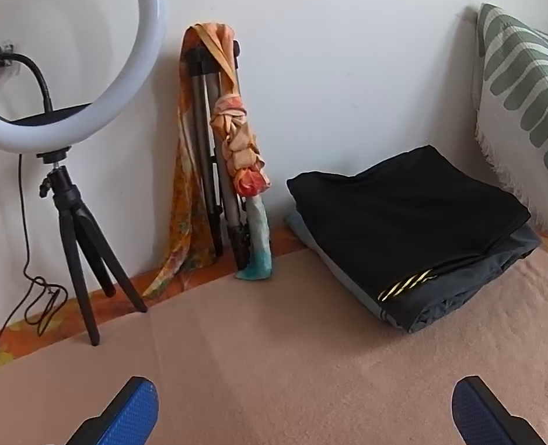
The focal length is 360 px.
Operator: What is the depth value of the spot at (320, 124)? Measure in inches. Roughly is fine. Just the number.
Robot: 22
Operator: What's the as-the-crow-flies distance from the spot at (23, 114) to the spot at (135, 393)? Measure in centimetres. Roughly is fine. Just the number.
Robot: 42
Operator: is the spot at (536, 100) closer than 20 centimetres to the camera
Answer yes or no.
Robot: No.
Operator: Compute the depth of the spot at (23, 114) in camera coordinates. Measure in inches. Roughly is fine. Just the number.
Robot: 14
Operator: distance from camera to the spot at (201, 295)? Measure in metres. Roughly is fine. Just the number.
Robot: 0.44
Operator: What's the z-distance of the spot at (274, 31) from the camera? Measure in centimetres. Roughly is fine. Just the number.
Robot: 46
